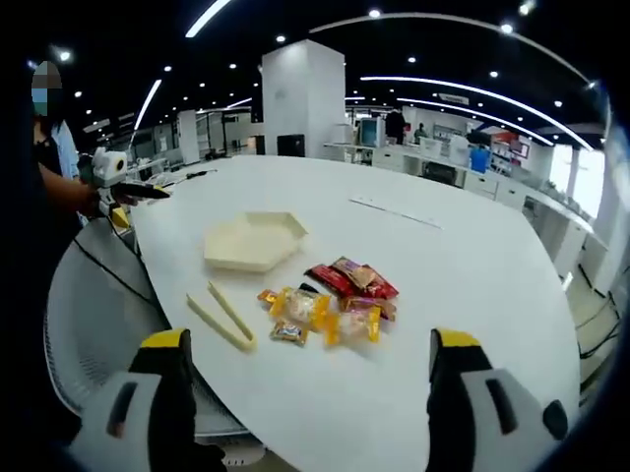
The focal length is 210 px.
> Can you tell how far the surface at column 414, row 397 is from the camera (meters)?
0.153
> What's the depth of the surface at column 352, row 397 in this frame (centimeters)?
16.6
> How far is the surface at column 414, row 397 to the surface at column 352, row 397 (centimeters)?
6.9
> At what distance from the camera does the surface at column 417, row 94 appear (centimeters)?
453.4
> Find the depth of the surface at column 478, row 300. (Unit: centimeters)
25.7
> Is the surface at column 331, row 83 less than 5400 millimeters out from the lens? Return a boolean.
True
